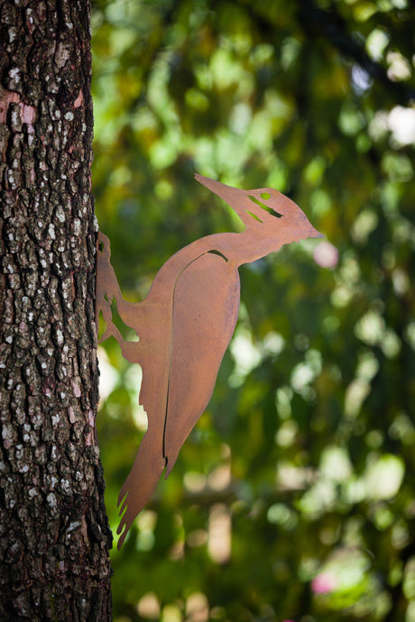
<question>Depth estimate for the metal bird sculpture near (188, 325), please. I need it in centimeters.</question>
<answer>71.4cm</answer>
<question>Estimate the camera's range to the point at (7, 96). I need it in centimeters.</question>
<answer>63.6cm</answer>
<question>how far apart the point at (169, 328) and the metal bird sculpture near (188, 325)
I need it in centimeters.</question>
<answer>1.7cm</answer>
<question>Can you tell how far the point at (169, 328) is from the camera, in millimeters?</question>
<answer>715mm</answer>
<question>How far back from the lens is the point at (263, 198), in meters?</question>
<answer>0.760m</answer>
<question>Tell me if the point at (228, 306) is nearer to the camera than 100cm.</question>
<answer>yes</answer>
